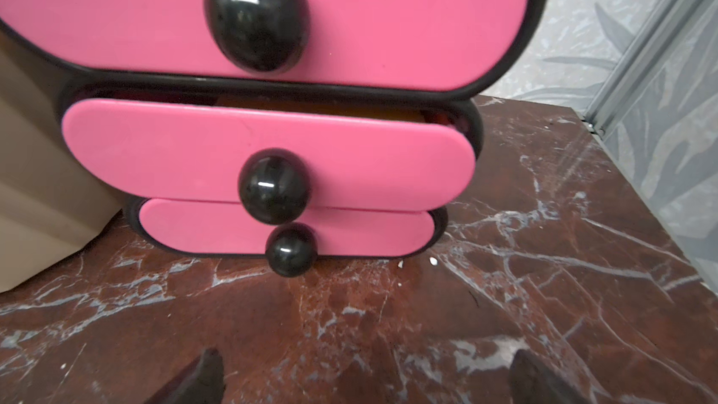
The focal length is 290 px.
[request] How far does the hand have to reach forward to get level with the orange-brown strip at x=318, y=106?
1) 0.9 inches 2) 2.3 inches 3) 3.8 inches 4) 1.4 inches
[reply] 2
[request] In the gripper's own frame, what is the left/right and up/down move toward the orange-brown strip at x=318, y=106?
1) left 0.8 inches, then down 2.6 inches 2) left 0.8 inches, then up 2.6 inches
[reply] 2
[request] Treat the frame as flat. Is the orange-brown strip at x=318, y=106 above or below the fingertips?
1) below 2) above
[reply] 2
